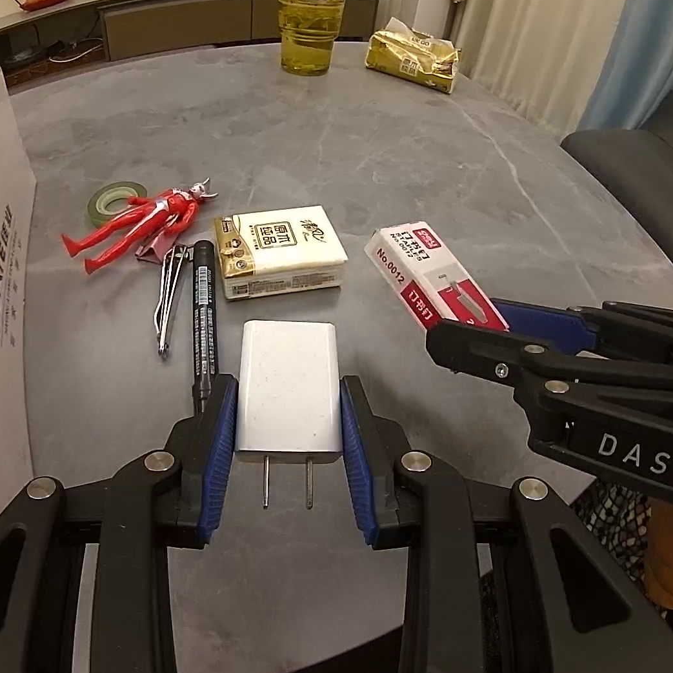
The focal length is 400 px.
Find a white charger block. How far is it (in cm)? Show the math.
Position in the image: (288, 409)
Edges: (239, 391), (339, 392)
Span in pixels = sqrt((339 - 239)^2 + (392 - 391)^2) = 100 px
True span ≈ 2.9 cm
Depth = focal length * true span / span in pixels = 400 * 2.9 / 100 = 11.6 cm
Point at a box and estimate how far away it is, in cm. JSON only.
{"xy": [413, 261], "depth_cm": 16.4}
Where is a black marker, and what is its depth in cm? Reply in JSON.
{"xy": [206, 328], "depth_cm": 21.8}
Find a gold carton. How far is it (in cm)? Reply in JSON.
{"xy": [399, 51], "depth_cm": 48.4}
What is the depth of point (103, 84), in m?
0.453
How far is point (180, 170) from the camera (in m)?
0.327
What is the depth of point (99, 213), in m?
0.274
